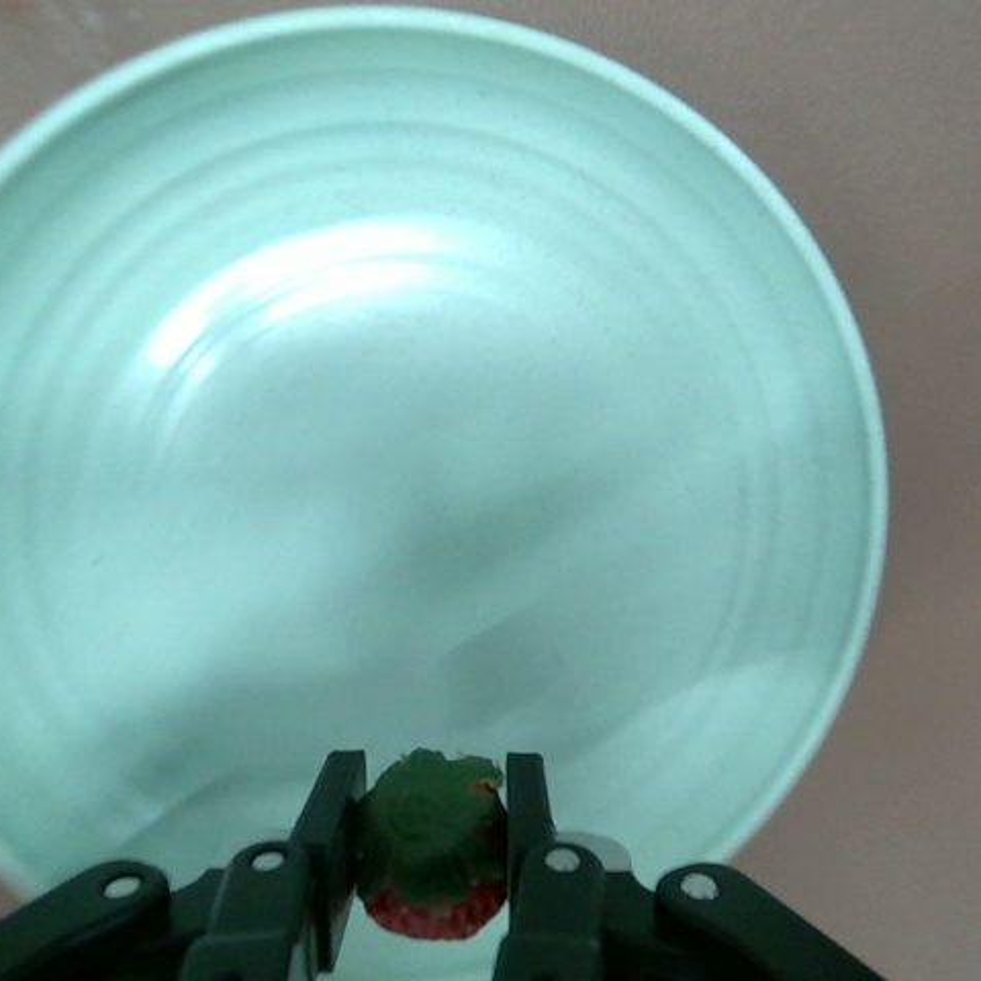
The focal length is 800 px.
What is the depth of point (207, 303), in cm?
15.5
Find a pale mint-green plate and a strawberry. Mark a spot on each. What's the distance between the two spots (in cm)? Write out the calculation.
Pale mint-green plate: at (368, 383), depth ≈ 16.5 cm
Strawberry: at (432, 818), depth ≈ 13.6 cm
Difference across the image ≈ 8.0 cm
Depth difference = 16.5 − 13.6 = 2.9 cm
Straight-line distance = √(difference across the image² + depth difference²) = √(8.0² + 2.9²) = 8.5 cm
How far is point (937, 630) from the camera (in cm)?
20.5
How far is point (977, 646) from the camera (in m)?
0.208
